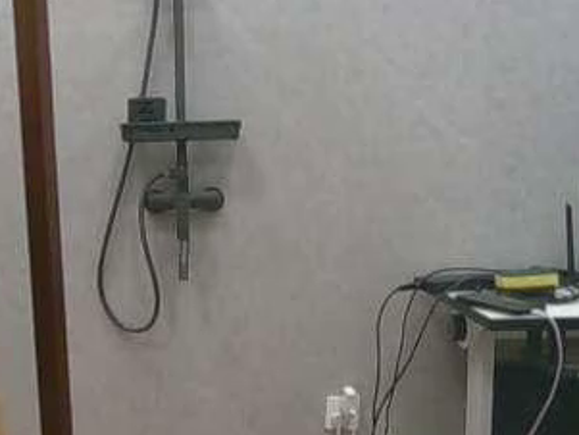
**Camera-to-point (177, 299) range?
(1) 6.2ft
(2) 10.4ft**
1

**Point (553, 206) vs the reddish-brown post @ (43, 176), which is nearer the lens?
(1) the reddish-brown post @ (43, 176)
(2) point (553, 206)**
1

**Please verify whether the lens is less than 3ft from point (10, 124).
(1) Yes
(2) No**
2

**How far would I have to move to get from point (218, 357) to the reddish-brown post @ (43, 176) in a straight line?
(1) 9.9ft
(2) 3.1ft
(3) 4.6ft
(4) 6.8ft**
2

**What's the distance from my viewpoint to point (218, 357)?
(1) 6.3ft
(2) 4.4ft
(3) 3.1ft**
1

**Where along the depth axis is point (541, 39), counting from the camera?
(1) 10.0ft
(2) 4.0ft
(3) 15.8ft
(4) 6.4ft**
4

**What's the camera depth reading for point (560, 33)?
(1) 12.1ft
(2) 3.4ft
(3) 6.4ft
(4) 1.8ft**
3

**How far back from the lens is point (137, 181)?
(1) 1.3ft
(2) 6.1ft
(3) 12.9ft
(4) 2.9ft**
2

